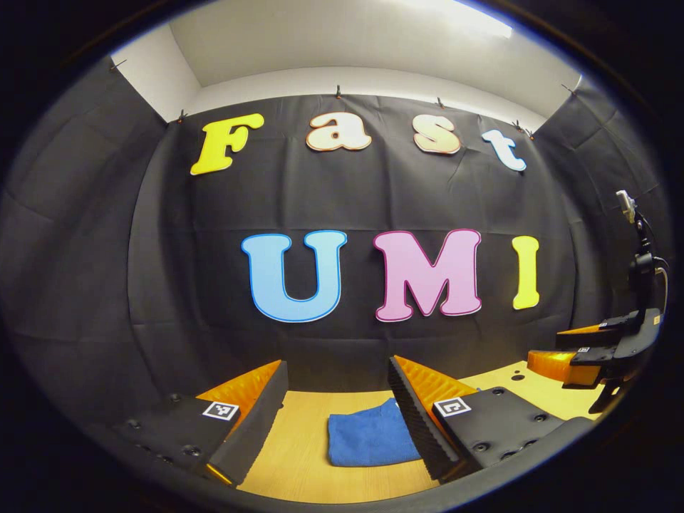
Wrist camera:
Operator: At what distance from the camera does the surface at (479, 265) appear, in cm? Roughly is fine. Answer in JSON.
Robot: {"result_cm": 66}
Operator: Judging from the image, how far is the surface at (385, 125) from the surface at (479, 265), in cm? Roughly is fine. Answer in JSON.
Robot: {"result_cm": 67}
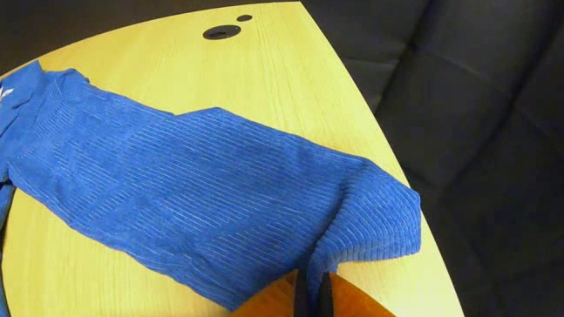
Operator: At what distance from the camera does the surface at (117, 55) appear, in cm? Roughly is fine. Answer in JSON.
Robot: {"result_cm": 33}
Operator: Judging from the image, how far is the surface at (117, 55) from the surface at (412, 98), in cm? Roughly is fine. Answer in JSON.
Robot: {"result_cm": 59}
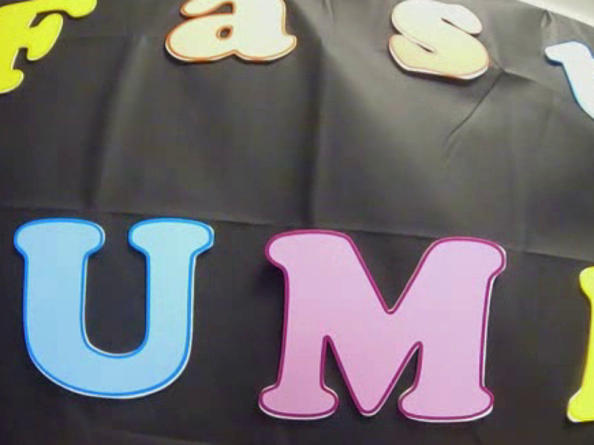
Operator: At what distance from the camera does the surface at (448, 105) appear, in cm? Roughly is fine. Answer in JSON.
Robot: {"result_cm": 70}
Operator: Judging from the image, how far is the surface at (495, 262) from the surface at (55, 395), in cm? Roughly is fine. Answer in JSON.
Robot: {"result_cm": 75}
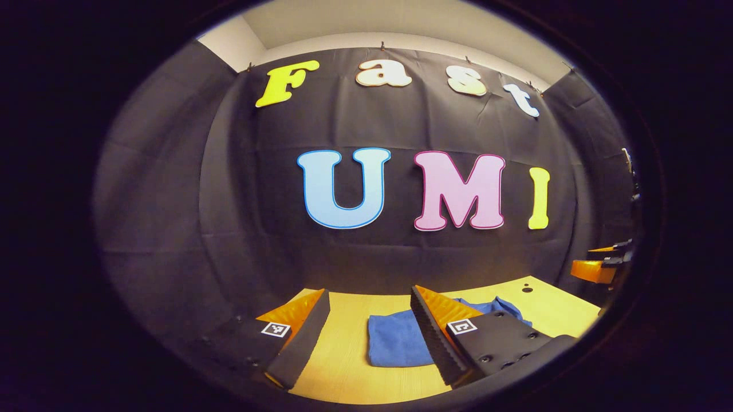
Operator: At what distance from the camera does the surface at (283, 332) appear, in cm? Roughly is fine. Answer in JSON.
Robot: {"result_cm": 6}
Operator: Judging from the image, how far is the surface at (497, 161) from the surface at (283, 332), in cm? Roughly is fine. Answer in JSON.
Robot: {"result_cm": 77}
